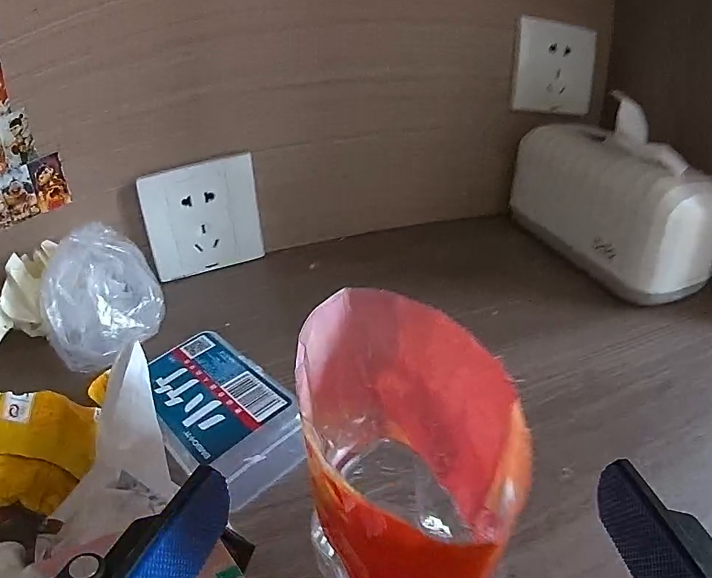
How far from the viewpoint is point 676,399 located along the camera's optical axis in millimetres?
200

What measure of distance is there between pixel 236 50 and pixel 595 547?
0.343 meters

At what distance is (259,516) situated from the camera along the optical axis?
0.167 m

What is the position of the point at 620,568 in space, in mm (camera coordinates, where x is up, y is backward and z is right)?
(-106, -129, 100)

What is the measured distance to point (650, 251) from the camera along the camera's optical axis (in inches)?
9.79

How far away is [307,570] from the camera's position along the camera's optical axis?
14.6 cm

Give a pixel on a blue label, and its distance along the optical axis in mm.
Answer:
(225,414), 176 mm

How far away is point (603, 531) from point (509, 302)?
6.50 inches

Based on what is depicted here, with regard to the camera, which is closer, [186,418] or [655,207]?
[186,418]

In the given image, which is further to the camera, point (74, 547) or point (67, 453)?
point (67, 453)

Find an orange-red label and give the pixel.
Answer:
[414, 473]

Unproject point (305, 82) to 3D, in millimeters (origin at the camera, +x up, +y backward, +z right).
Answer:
(146, -299, -39)

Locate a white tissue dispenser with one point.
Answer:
(621,229)

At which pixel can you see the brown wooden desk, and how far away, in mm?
[673, 422], 187 mm

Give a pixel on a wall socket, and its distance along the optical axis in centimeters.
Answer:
(555,66), 33.2 centimeters

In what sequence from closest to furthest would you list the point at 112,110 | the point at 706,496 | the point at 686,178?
the point at 706,496, the point at 686,178, the point at 112,110

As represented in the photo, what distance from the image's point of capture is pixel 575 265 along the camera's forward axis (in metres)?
0.319

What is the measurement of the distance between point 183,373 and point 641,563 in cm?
19.2

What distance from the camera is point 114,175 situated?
28.9cm

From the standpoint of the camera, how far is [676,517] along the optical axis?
6.7 cm

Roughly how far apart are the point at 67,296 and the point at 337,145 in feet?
0.697

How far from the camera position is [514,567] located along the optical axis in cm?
13.9
